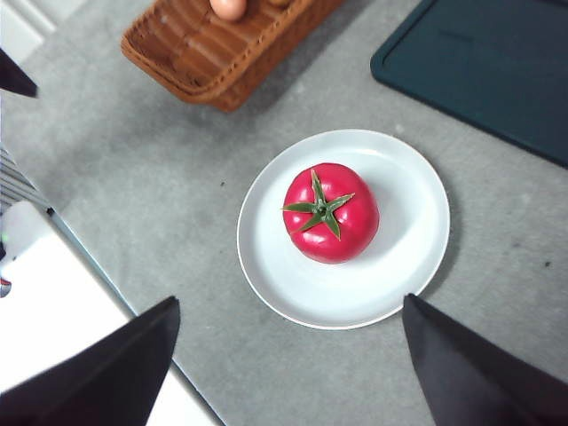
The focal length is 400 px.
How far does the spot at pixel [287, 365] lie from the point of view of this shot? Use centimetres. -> 32.7
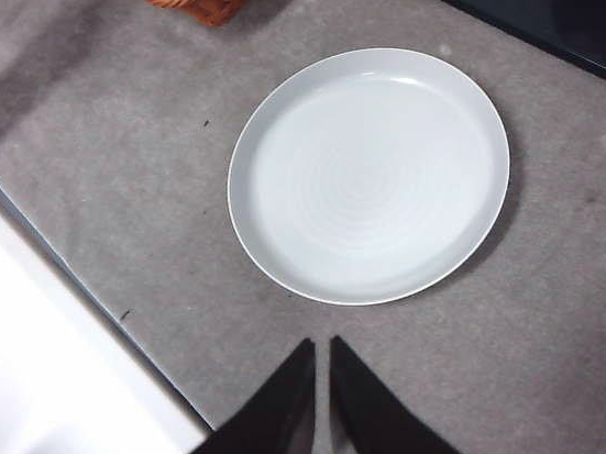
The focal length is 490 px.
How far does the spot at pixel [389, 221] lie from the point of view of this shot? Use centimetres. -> 32.1
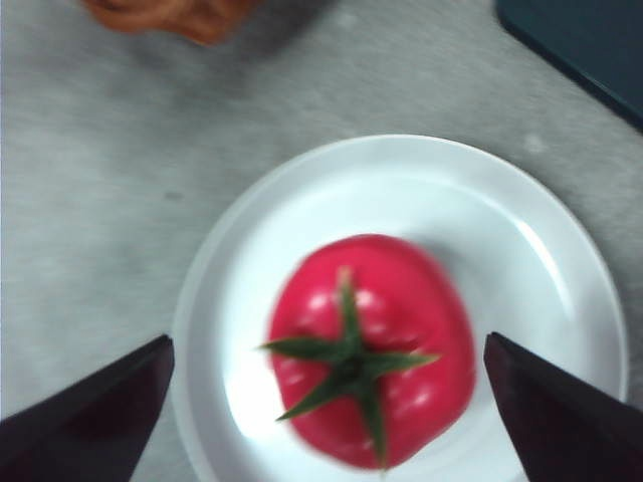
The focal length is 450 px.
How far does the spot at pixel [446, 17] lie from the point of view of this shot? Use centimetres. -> 23.7
